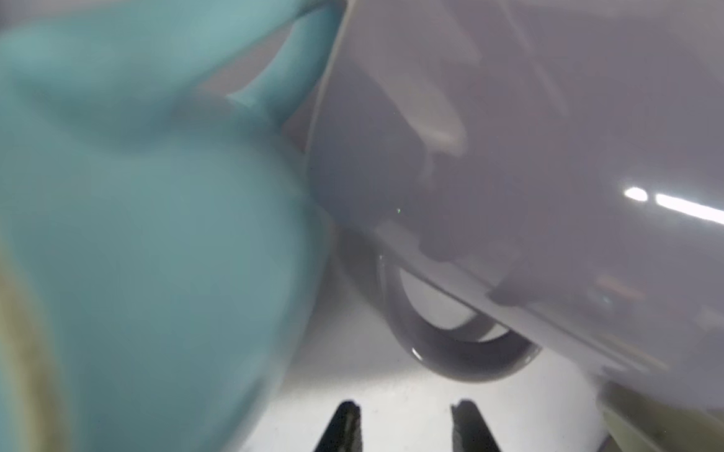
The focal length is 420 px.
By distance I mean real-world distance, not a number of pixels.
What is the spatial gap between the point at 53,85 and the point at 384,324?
111mm

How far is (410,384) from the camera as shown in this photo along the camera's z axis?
14.4cm

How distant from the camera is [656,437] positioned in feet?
0.314

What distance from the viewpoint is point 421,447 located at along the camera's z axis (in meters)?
0.147

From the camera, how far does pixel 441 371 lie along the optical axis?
0.439 feet

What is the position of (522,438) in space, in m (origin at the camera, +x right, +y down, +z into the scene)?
(0.057, 0.069, 0.147)

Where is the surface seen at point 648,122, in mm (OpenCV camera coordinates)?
(41, -14, 54)

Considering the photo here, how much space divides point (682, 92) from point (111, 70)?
0.075m

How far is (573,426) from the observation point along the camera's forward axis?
0.146 m

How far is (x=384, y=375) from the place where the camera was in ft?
0.471

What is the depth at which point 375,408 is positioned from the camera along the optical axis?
0.475ft

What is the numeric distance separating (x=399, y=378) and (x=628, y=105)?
112mm

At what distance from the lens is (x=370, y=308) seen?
141 mm

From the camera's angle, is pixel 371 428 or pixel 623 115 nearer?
pixel 623 115

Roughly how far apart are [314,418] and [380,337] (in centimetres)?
3.3

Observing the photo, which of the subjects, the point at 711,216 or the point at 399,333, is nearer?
the point at 711,216

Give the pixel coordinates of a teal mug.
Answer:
(72, 204)
